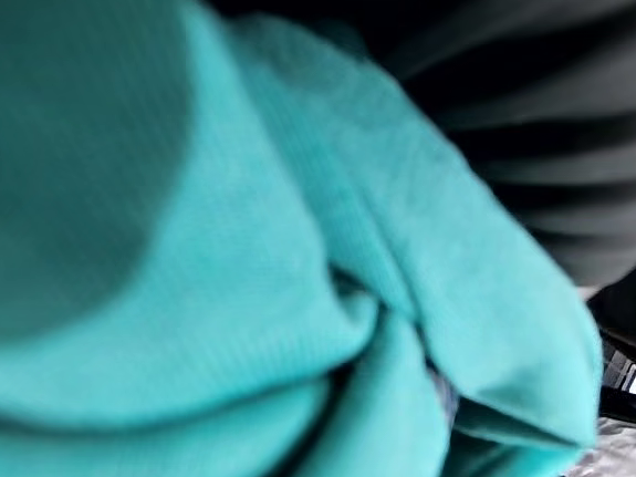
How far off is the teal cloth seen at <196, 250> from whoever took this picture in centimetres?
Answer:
From the viewpoint of this photo, the teal cloth seen at <196, 250> is 4.4 centimetres away.
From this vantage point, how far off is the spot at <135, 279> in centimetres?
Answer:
The scene depth at the spot at <135, 279> is 4.3 centimetres.
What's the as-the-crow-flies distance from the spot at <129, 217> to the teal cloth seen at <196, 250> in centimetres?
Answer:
Measured in 3D, the distance from the spot at <129, 217> to the teal cloth seen at <196, 250> is 0.9 centimetres.
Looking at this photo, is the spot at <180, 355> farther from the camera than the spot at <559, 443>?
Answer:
No
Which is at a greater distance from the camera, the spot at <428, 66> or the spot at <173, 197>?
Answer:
Comparing the spot at <428, 66> with the spot at <173, 197>, the object at greater depth is the spot at <428, 66>.
